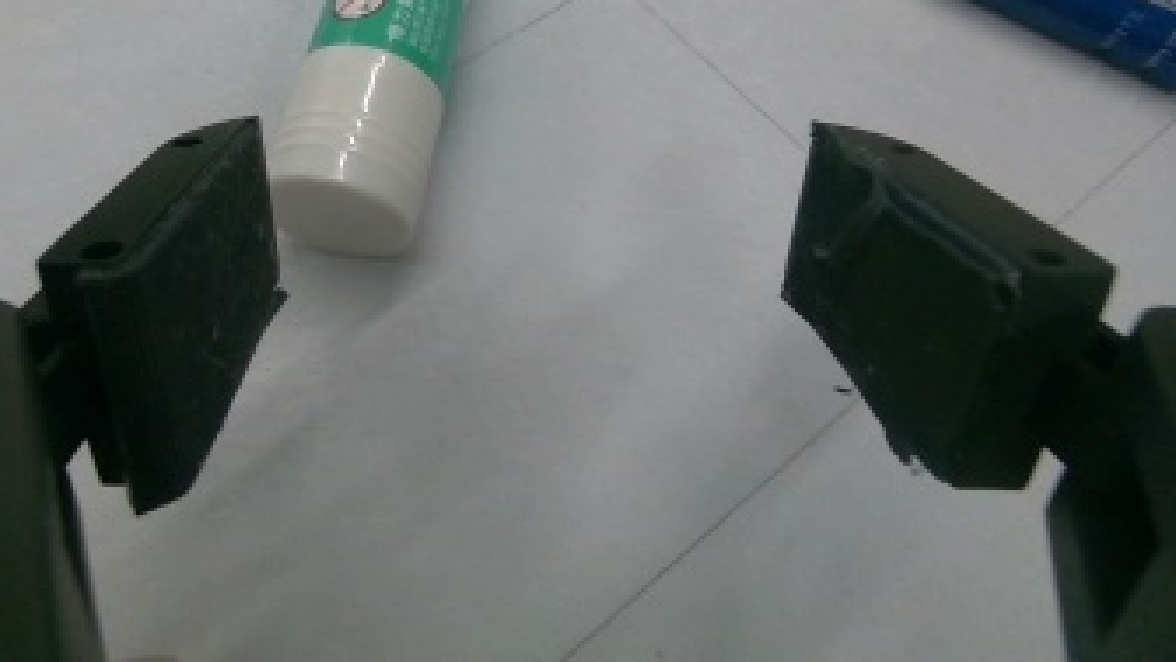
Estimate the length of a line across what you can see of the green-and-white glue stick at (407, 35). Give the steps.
Actual span ≈ 2.4 cm
Endpoints: (319, 16), (456, 46)
Apparent span = √((456 − 319)² + (46 − 16)²) = 140 px
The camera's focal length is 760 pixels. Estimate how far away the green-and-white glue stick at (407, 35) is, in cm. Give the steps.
Distance from the camera = focal length × actual span ÷ apparent span = 760 × 2.4 ÷ 140 = 13.0 cm
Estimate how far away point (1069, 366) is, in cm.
7.2
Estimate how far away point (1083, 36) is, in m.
0.147
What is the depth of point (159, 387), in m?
0.075
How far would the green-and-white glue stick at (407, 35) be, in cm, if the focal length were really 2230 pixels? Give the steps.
Distance from the camera = focal length × actual span ÷ apparent span = 2230 × 2.4 ÷ 140 = 38.2 cm
